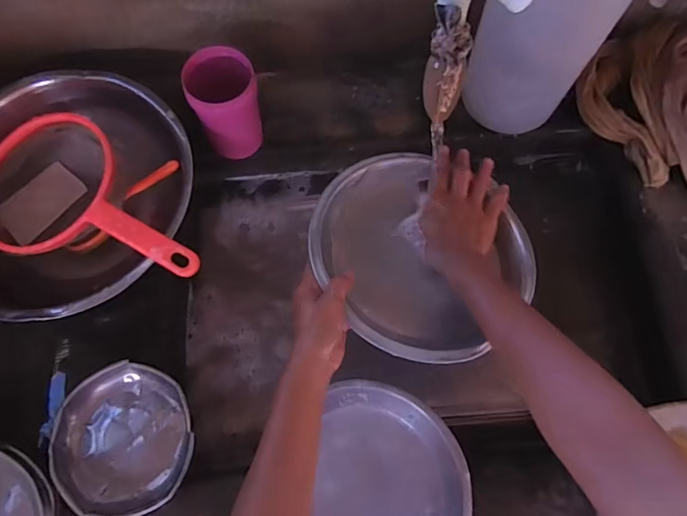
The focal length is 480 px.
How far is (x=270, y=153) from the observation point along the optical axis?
2.522ft

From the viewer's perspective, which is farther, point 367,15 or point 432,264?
point 367,15

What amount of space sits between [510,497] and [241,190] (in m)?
0.545

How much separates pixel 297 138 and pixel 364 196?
0.895 feet

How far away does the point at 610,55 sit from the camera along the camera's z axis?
2.350 feet

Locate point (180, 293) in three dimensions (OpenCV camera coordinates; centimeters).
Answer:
(-23.8, 5.0, 70.1)

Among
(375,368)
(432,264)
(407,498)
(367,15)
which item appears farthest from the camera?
(375,368)

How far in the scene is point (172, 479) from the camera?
550 millimetres

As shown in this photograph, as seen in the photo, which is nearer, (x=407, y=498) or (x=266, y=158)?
(x=407, y=498)

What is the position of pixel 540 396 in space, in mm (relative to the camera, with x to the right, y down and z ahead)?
(158, 111, 400)

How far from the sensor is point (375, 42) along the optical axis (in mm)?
661

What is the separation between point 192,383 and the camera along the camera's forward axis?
0.664 metres

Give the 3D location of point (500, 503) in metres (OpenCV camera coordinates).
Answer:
(0.175, 0.274, 0.559)

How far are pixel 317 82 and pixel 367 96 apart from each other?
78 mm

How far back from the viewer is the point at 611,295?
73.8cm

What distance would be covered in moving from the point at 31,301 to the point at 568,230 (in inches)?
31.46

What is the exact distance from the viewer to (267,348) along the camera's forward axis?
0.684m

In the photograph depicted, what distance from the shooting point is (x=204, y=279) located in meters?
0.707

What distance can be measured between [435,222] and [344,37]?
0.320 m

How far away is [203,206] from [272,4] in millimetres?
307

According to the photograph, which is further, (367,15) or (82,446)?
(367,15)

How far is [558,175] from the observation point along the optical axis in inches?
31.27

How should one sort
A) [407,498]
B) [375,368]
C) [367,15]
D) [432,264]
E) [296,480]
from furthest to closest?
[375,368] → [367,15] → [407,498] → [432,264] → [296,480]
